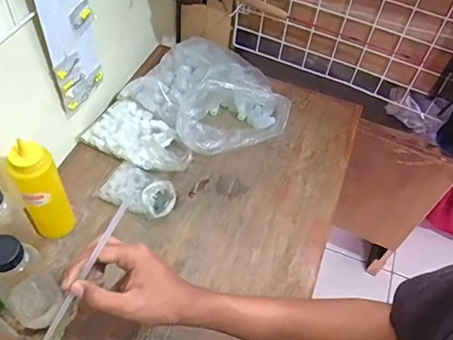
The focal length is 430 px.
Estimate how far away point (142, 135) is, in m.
0.78
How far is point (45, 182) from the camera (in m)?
0.61
